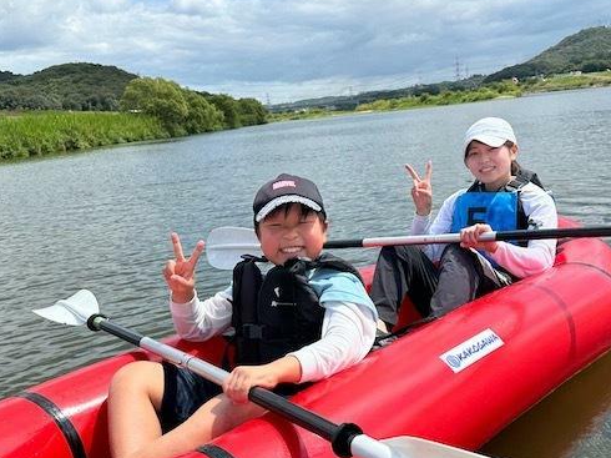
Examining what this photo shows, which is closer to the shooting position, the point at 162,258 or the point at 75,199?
the point at 162,258

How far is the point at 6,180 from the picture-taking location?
2149 centimetres

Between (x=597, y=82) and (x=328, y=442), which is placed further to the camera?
(x=597, y=82)

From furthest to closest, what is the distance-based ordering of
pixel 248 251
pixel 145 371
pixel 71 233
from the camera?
pixel 71 233 > pixel 248 251 > pixel 145 371

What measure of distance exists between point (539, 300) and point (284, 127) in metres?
57.8

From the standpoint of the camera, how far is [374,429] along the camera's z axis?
8.38 ft

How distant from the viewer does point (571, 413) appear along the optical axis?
12.2ft

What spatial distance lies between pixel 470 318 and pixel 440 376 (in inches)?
20.7

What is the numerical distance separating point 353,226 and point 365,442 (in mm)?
7650

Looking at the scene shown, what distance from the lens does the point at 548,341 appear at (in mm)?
3517

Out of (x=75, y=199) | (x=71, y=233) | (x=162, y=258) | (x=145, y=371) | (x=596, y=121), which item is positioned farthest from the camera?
(x=596, y=121)

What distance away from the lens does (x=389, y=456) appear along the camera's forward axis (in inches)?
79.2

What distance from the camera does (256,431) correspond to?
2.36 metres

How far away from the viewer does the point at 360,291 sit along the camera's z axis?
112 inches

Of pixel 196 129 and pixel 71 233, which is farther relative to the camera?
pixel 196 129

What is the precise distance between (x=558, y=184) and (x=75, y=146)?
32.0m

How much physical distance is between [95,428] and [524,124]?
25.8m

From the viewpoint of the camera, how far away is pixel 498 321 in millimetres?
3382

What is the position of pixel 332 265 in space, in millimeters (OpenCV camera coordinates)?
(114, 154, 2877)

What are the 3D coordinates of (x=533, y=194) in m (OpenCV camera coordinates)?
(1.43, -0.22, 4.28)

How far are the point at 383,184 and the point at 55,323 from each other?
8601 millimetres

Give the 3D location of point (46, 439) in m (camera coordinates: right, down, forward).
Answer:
(-1.10, 0.90, 2.89)

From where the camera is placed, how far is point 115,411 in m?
2.83
